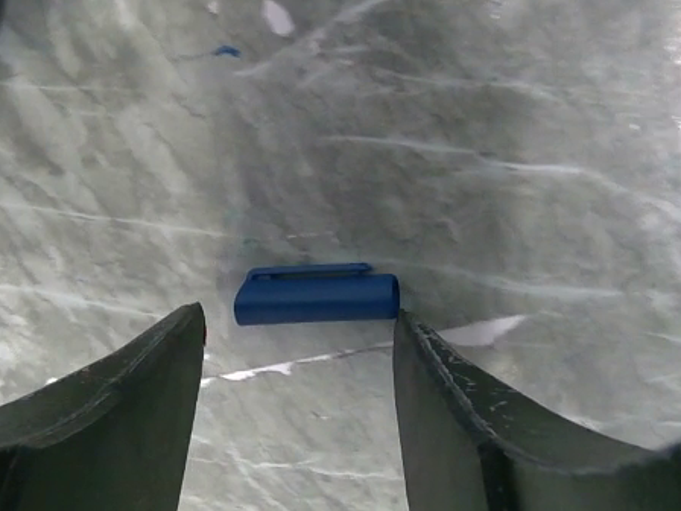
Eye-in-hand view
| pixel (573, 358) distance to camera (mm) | 145 |
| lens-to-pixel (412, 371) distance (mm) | 119 |
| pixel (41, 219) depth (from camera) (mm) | 170 |
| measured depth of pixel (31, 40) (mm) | 148 |
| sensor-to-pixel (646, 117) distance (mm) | 120 |
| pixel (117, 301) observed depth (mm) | 175 |
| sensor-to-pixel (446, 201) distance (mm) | 137 |
